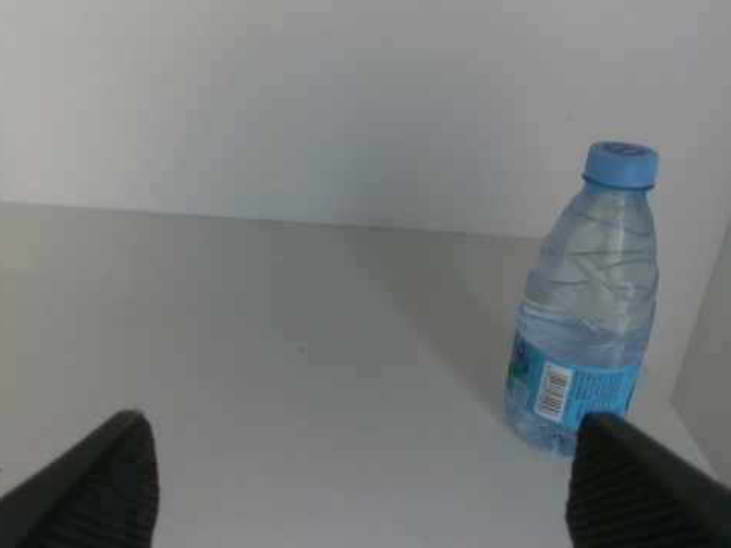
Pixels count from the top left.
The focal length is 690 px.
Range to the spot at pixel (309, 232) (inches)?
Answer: 25
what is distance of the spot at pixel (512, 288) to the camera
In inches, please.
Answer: 22
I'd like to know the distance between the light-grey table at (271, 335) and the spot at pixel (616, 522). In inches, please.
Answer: 15
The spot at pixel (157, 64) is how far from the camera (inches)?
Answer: 23
